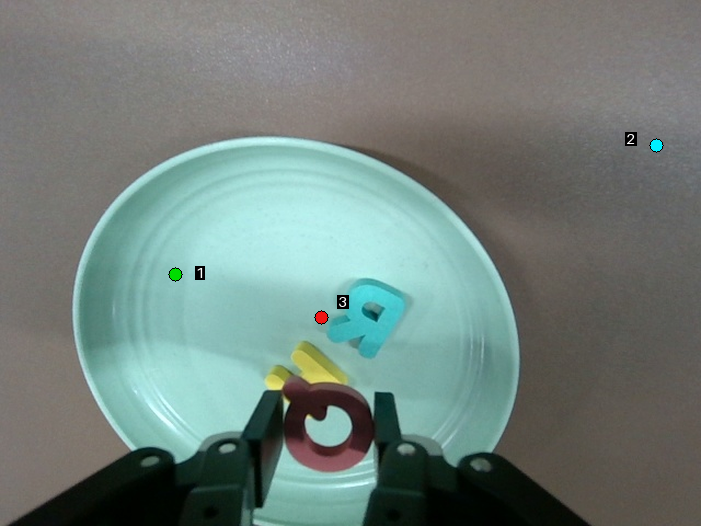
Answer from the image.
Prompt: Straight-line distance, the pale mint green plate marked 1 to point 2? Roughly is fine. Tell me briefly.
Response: Just about 0.21 m.

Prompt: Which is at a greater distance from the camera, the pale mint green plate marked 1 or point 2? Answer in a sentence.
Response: The pale mint green plate marked 1 is further away.

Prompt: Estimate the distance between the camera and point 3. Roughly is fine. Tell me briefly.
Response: Estimated at 0.20 m.

